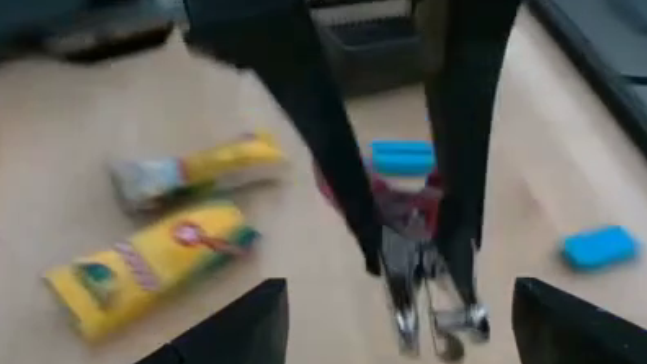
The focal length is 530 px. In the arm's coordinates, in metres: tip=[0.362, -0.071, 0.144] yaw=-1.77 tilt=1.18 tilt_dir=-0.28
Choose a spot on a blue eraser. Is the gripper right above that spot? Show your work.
Blue eraser: at (602, 247)
Where the gripper would land: (392, 322)
Gap right in the picture ≈ 0.166 m
Gap up in the picture ≈ 0.151 m
Picture right, in the arm's axes = (cos(yaw), sin(yaw)) = (cos(-1.77), sin(-1.77)) = (-0.198, -0.980)
Picture up, in the arm's axes = (-sin(yaw), cos(yaw)) = (0.980, -0.198)
Move = gap right × picture right + gap up × picture up = 0.166 × (-0.198, -0.980) + 0.151 × (0.980, -0.198) = (0.115, -0.193) m
Goal = tip + move = (0.362, -0.071) + (0.115, -0.193) = (0.477, -0.264) m
Length of the move = √(0.115² + (-0.193)²) = 0.225 m
Lined up (within 0.02 m)? 0.225 ≥ 0.02, so no
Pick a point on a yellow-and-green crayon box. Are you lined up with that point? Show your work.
Yellow-and-green crayon box: at (115, 281)
Where the gripper would land: (392, 322)
Gap right in the picture ≈ -0.096 m
Gap up in the picture ≈ 0.084 m
Picture right, in the arm's axes = (cos(yaw), sin(yaw)) = (cos(-1.77), sin(-1.77)) = (-0.198, -0.980)
Picture up, in the arm's axes = (-sin(yaw), cos(yaw)) = (0.980, -0.198)
Move = gap right × picture right + gap up × picture up = -0.096 × (-0.198, -0.980) + 0.084 × (0.980, -0.198) = (0.101, 0.077) m
Goal = tip + move = (0.362, -0.071) + (0.101, 0.077) = (0.463, 0.006) m
Length of the move = √(0.101² + 0.077²) = 0.127 m
Lined up (within 0.02 m)? 0.127 ≥ 0.02, so no
